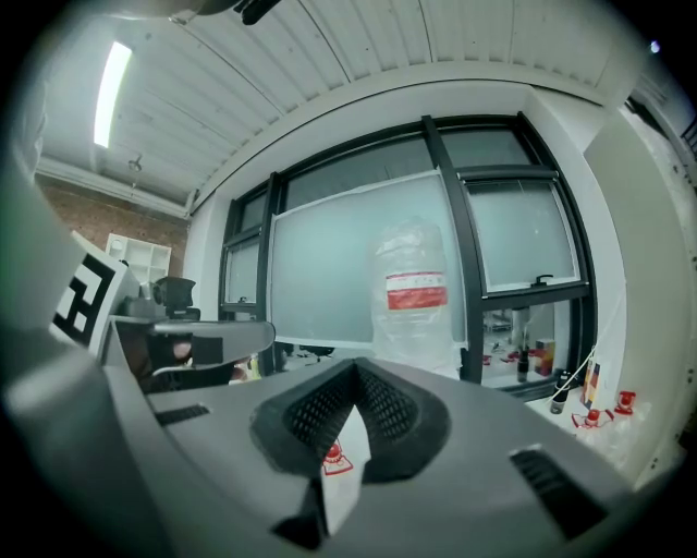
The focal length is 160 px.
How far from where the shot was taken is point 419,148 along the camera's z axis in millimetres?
1155

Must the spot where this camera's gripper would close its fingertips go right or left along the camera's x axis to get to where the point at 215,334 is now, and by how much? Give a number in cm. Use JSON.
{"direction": "left", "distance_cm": 8.7}

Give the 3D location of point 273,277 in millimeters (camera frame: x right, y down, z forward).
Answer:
(-749, -13, 1486)

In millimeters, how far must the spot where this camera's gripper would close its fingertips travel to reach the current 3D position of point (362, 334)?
1044

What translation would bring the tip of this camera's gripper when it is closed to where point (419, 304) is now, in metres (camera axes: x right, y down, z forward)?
(0.187, 0.016, 0.311)

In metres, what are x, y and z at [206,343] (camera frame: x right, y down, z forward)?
(-0.096, 0.043, 0.083)

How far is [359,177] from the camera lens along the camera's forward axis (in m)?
1.341

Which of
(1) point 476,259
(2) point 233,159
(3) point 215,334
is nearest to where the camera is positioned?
(3) point 215,334

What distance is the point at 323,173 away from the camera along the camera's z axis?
1.516 meters

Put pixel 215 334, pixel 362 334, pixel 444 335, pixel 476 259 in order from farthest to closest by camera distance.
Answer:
pixel 362 334
pixel 476 259
pixel 444 335
pixel 215 334

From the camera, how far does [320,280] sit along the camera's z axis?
126.7 centimetres

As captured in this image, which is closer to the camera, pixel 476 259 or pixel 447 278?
pixel 447 278

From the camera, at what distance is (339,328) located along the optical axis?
1.165 meters

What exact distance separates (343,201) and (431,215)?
0.699 metres

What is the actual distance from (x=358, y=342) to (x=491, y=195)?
136.4 cm

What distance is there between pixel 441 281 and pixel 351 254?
0.819 m

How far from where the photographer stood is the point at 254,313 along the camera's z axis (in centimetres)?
148.8

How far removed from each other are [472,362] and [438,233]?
0.769 m

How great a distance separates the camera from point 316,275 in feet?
4.234

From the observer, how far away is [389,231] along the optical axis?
1.525ft

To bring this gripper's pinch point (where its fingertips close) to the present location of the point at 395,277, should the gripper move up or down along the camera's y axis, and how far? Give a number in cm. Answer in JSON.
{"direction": "up", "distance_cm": 5.7}

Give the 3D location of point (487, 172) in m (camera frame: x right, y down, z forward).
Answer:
(0.871, -0.685, 0.774)

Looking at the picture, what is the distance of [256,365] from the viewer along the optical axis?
1.339m

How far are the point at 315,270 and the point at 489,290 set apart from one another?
3.950 ft

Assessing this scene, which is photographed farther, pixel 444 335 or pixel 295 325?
pixel 295 325

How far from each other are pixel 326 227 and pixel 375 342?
1.057 m

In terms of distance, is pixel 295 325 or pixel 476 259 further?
pixel 295 325
